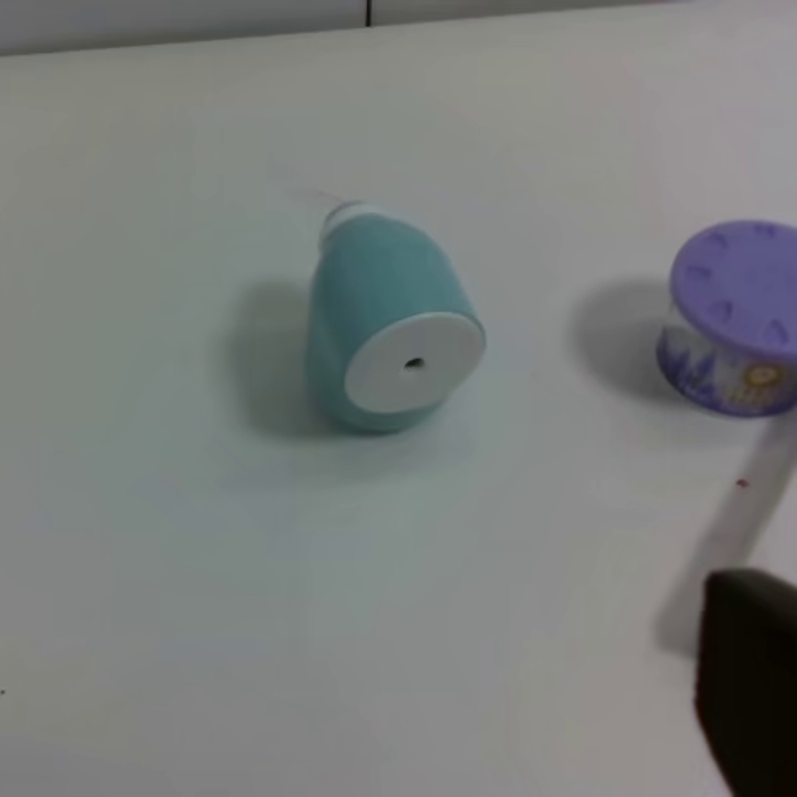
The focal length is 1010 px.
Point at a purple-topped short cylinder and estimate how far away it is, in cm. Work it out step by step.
Location: (728, 339)
Endpoints: (727, 223), (727, 414)
Size in the image = 414 - 223 = 191 px
Actual size ≈ 8.2 cm
Distance from the camera = focal length * actual size / size in the image = 1010 * 8.2 / 191 = 43.4 cm
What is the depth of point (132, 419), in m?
0.468
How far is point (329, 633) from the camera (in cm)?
39.2
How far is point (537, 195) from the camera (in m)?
0.554
